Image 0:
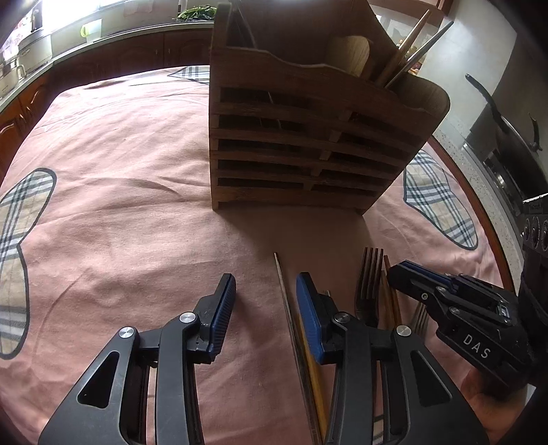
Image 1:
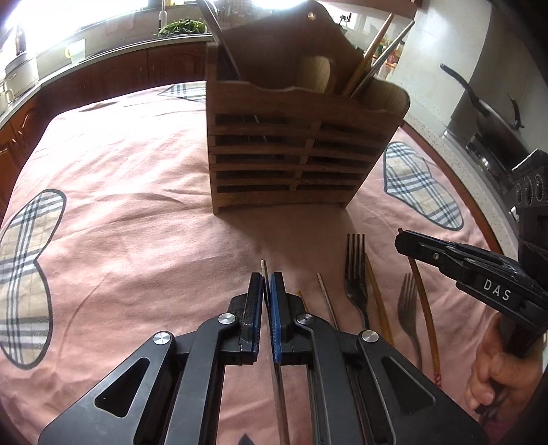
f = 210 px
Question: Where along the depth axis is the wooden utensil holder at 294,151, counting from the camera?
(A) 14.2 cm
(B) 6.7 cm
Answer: (A)

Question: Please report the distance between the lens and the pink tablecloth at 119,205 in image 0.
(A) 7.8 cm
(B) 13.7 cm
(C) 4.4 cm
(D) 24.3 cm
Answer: (B)

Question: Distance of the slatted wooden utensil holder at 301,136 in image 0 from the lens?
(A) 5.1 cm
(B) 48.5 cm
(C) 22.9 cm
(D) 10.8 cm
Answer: (D)

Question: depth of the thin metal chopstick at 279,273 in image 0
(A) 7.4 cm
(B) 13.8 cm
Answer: (B)

